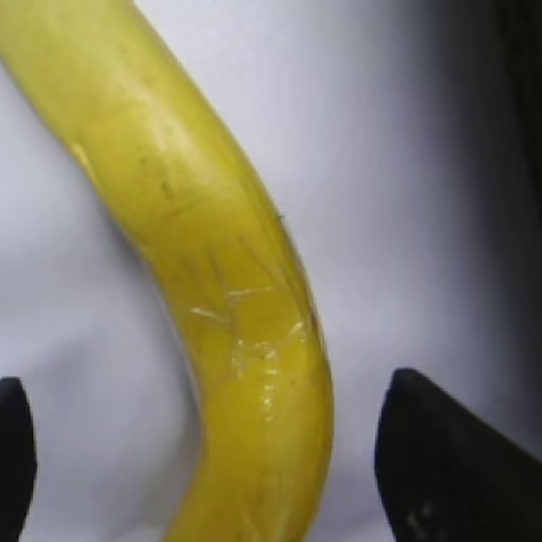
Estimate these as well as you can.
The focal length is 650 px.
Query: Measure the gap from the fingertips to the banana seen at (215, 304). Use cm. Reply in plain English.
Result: Looks like 2.4 centimeters.
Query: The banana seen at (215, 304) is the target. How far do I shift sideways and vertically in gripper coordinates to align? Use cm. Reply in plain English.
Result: Move the gripper 0.1 centimeters right and 2.0 centimeters up.
